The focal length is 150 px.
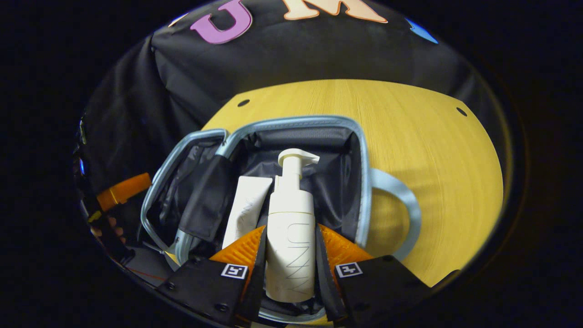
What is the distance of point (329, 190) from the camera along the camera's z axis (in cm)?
19.7

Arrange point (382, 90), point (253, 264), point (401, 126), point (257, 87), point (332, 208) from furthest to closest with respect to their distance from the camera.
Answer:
1. point (257, 87)
2. point (382, 90)
3. point (401, 126)
4. point (332, 208)
5. point (253, 264)

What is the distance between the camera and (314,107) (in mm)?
356

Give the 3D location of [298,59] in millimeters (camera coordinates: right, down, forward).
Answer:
(26, -456, 393)

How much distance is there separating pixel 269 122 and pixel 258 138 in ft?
0.130

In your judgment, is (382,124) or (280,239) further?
(382,124)

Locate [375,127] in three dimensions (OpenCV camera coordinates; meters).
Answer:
(0.175, -0.096, 0.257)

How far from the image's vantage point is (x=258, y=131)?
9.77 inches

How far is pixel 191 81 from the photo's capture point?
1.609 feet

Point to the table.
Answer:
[423,137]

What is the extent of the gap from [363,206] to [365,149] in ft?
0.241

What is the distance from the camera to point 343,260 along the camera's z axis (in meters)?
0.075

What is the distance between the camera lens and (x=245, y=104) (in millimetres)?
500

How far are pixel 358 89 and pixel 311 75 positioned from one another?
0.660ft

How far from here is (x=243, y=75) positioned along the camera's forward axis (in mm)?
487

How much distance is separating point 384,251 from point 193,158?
427mm

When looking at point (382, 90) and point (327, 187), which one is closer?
point (327, 187)

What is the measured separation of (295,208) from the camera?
12.1 cm
